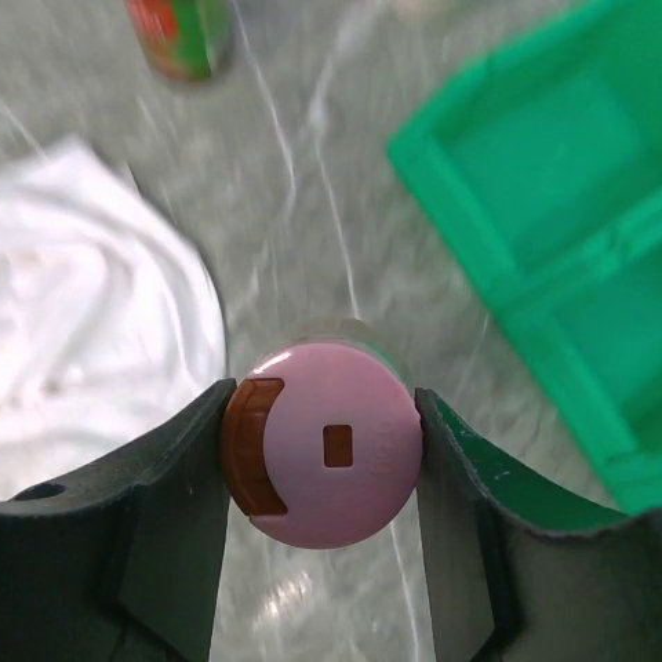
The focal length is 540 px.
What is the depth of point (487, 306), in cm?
31.9
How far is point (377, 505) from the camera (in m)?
0.126
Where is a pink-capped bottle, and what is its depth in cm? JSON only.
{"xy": [323, 443], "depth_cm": 12.4}
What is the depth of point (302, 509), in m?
0.125
